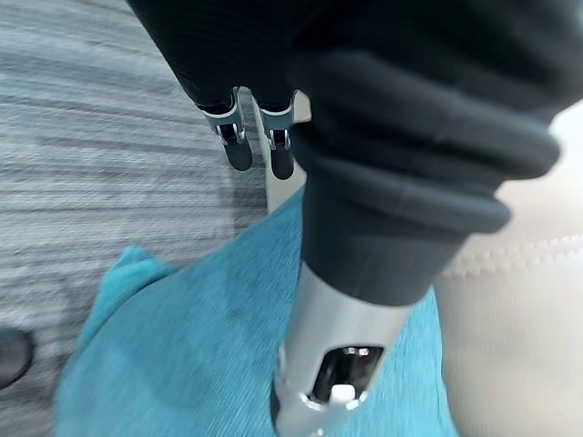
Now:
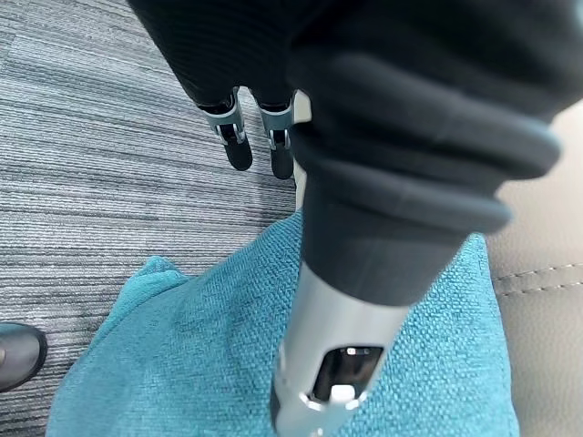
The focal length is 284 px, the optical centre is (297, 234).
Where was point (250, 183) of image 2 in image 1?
[220, 163]
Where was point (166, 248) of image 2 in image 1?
[140, 237]
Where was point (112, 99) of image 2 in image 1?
[62, 80]
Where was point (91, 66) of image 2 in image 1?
[34, 44]
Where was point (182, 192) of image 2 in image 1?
[151, 178]
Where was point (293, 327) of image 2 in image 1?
on the gripper
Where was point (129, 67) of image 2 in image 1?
[76, 41]
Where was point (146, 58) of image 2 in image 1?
[93, 29]
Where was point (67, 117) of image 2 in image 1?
[17, 105]
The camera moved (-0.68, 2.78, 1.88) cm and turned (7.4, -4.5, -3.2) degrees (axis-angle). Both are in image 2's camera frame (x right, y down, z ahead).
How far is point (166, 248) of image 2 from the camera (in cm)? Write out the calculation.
In image 1: (140, 237)
Lens distortion: small
Without the rotation = (140, 237) rotated by (-7.4, 4.5, 3.2) degrees = (166, 265)
Shift in y = 265 − 248 = 17 px
Pixels from centre = 265 − 234 = 31 px
Depth = (focal length × move down − pixels from centre × move ahead) ÷ shift = (284 × 2.78 − 31 × 1.88) ÷ 17 = (789.52 − 58.28) ÷ 17 = 731.24 ÷ 17 = 43.0 cm
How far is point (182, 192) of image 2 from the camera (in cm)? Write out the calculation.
In image 1: (151, 178)
Lens distortion: small
Without the rotation = (151, 178) rotated by (-7.4, 4.5, 3.2) degrees = (183, 210)
Shift in y = 210 − 192 = 18 px
Pixels from centre = 210 − 234 = -24 px
Depth = (focal length × move down − pixels from centre × move ahead) ÷ shift = (284 × 2.78 − (-24) × 1.88) ÷ 18 = (789.52 − (-45.12)) ÷ 18 = 834.64 ÷ 18 = 46.4 cm
